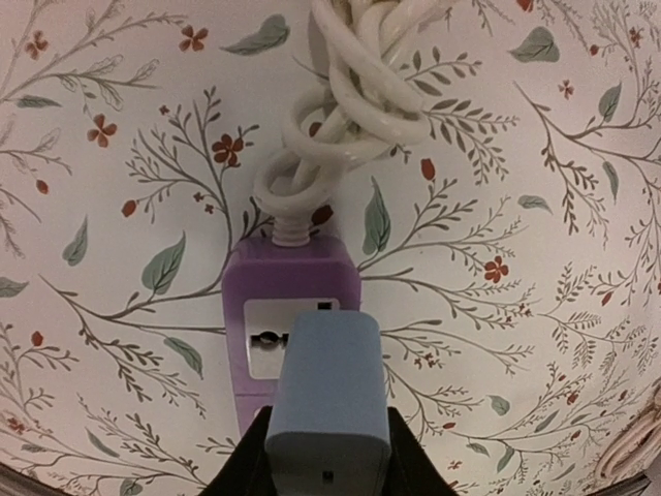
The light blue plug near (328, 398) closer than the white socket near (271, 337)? Yes
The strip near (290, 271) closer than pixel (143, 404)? Yes
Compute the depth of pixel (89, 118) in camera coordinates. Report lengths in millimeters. It's 122 mm away.
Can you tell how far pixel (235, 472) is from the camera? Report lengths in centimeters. Estimated at 6.1 cm.
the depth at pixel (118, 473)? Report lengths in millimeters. Depth: 171 mm.
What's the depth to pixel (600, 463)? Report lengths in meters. The camera is 0.240 m from pixel (600, 463).
